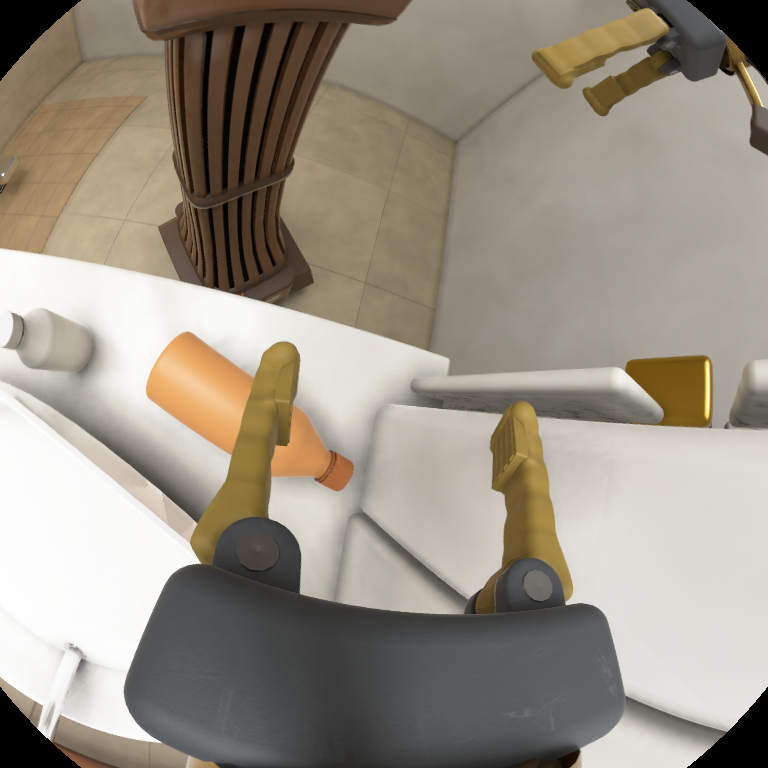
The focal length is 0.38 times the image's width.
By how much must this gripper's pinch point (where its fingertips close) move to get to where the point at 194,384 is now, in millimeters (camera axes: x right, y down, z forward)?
(-160, -6, 66)

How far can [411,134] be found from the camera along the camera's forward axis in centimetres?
144.8

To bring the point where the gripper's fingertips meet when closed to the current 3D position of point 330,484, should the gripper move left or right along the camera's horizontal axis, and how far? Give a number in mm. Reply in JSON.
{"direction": "left", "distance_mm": 61}

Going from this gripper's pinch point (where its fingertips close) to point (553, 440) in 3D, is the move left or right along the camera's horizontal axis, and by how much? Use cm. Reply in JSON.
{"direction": "right", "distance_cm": 8.4}

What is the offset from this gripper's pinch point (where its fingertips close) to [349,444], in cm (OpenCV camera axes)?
(-4.9, 6.4, 20.1)

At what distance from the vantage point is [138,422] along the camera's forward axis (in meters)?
0.232

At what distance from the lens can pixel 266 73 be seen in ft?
0.710

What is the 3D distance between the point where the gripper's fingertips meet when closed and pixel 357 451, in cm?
22.1

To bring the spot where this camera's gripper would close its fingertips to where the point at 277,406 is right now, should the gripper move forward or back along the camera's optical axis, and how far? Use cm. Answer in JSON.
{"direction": "back", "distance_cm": 4.1}

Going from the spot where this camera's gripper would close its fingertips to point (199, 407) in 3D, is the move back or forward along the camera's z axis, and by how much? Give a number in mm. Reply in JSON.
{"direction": "forward", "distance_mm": 69}

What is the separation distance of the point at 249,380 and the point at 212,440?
0.205 feet

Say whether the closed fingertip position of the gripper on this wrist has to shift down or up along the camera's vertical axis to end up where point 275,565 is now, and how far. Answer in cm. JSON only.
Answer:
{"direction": "down", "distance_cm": 2.9}

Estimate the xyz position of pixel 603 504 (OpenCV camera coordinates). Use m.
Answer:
(0.103, 0.057, 0.104)

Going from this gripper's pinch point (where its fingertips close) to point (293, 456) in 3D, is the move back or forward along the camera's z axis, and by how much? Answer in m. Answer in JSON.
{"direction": "forward", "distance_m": 0.104}

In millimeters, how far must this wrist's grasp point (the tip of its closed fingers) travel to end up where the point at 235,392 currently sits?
155

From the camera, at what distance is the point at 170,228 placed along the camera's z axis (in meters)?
0.801

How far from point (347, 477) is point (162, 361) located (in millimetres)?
200

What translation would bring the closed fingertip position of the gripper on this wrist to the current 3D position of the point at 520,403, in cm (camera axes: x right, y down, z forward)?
(5.4, 0.3, -1.0)

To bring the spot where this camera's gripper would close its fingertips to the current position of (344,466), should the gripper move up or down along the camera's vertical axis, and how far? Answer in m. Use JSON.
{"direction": "down", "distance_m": 0.075}
